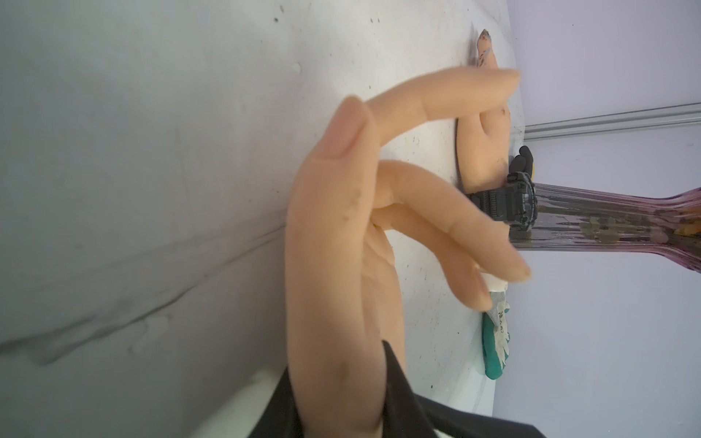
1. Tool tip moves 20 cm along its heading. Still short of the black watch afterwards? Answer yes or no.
No
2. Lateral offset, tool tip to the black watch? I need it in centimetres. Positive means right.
15
